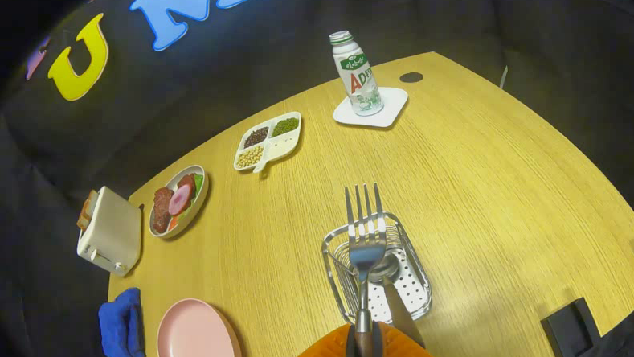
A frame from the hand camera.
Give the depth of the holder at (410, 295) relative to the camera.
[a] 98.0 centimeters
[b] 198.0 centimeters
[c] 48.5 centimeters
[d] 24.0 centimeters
d
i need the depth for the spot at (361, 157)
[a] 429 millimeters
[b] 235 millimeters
a
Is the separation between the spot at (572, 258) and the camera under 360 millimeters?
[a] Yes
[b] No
a
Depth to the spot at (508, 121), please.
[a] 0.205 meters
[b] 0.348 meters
b
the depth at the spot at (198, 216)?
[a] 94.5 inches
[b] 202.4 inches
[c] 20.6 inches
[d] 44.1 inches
c
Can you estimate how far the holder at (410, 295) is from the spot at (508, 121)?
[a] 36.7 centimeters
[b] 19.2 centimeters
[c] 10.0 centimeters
a
